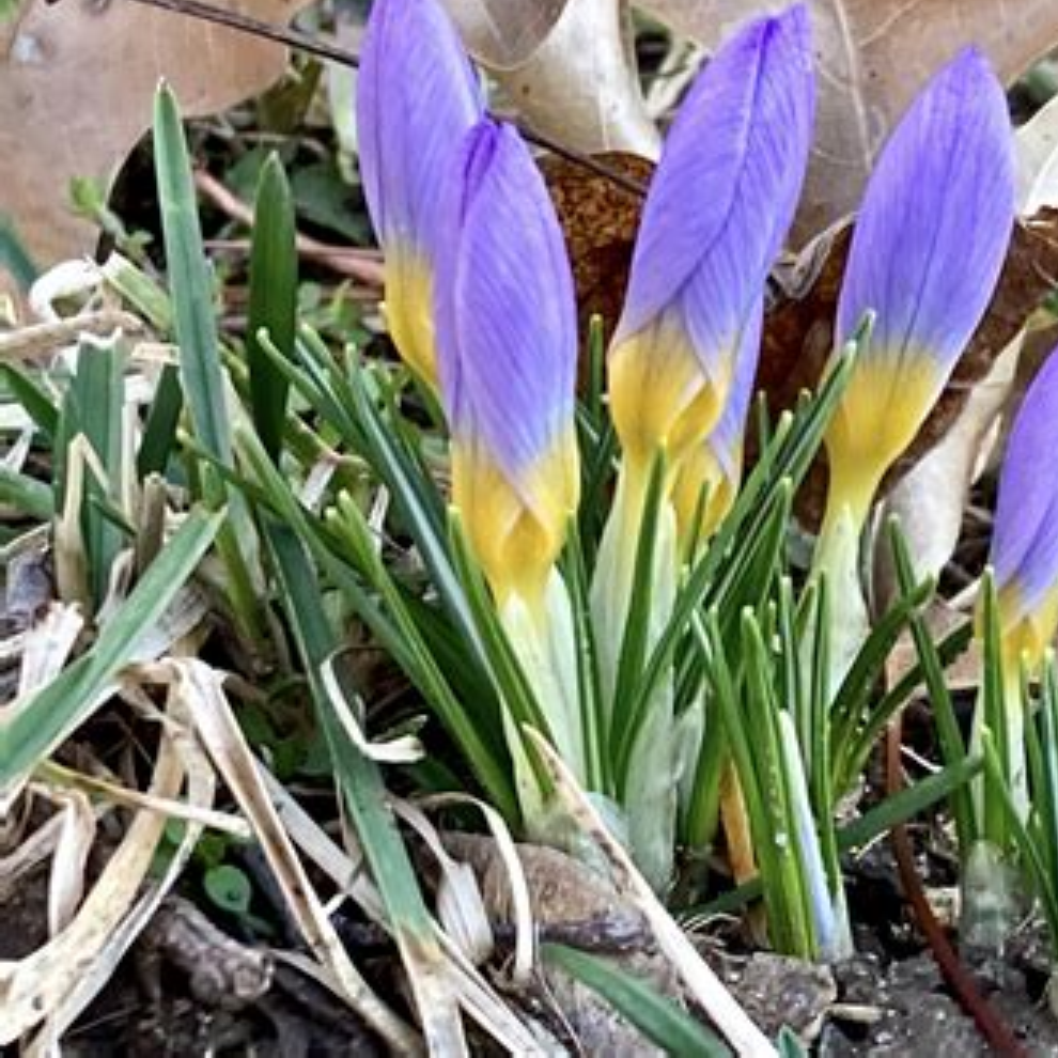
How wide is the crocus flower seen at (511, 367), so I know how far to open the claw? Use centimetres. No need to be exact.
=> Looks like 1 centimetre.
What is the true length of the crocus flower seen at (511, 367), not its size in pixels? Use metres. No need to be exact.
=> About 0.04 metres.
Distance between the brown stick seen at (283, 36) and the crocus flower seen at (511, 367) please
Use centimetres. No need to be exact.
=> That's roughly 7 centimetres.
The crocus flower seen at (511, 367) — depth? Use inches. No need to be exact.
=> Approximately 11 inches.
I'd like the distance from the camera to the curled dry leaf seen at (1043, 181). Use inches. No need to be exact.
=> The curled dry leaf seen at (1043, 181) sits about 15 inches away.
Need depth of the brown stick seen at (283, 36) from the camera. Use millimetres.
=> The depth is 334 millimetres.
